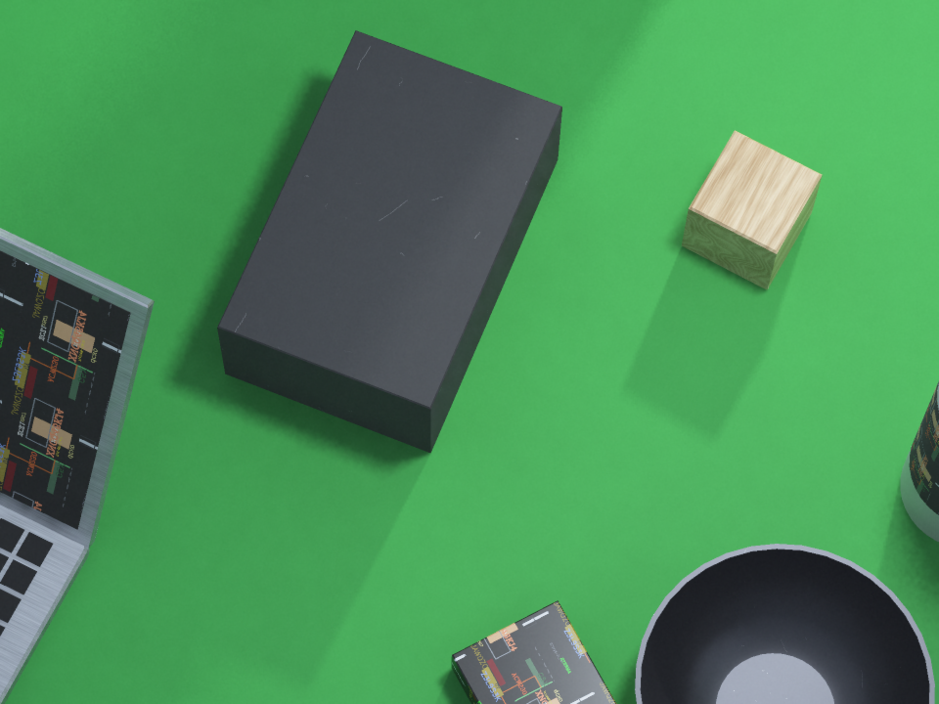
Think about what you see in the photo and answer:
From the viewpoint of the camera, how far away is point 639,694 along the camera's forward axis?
1.796 metres

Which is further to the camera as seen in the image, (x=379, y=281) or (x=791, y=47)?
(x=791, y=47)

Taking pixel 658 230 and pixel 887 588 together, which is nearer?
pixel 887 588

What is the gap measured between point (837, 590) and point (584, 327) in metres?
0.229

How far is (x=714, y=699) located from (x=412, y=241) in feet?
1.048

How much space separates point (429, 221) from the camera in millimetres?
1876

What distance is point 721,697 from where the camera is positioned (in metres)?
1.850

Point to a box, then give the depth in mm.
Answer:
[390,241], 1871 mm

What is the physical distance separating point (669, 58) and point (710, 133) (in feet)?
0.188

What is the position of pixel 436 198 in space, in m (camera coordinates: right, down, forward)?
(-0.019, -0.090, 1.881)

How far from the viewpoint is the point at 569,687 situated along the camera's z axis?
182.6 cm

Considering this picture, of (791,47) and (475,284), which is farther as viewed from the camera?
(791,47)

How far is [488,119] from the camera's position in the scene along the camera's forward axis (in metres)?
1.900

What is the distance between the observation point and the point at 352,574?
1.879m

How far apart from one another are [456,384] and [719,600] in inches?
8.05

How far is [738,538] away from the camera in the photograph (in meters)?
1.890

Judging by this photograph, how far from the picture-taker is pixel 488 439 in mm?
1910

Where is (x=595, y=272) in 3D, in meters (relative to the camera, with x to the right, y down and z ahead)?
(0.077, -0.049, 1.950)
